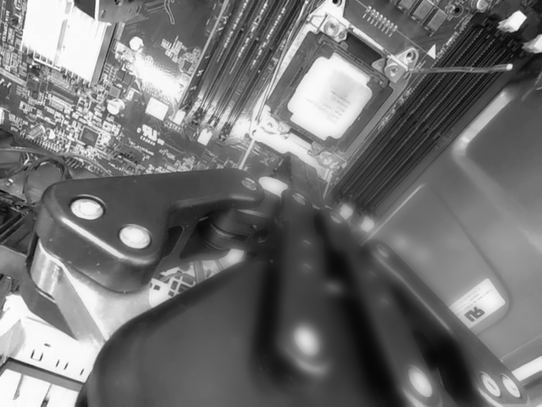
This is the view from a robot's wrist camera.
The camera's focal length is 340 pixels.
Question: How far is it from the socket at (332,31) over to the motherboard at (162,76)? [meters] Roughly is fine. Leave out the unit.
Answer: 0.11

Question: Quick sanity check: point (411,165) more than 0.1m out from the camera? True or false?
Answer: True

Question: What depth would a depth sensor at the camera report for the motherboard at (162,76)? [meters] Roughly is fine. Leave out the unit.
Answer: 0.22

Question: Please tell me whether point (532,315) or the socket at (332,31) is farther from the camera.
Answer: socket at (332,31)

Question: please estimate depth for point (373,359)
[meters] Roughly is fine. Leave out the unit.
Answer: 0.07

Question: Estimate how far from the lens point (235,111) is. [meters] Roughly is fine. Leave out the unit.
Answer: 0.23

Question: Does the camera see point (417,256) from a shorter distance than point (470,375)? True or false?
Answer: False

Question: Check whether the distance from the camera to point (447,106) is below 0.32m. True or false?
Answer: True

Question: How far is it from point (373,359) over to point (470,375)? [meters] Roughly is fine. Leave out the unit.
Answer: 0.03

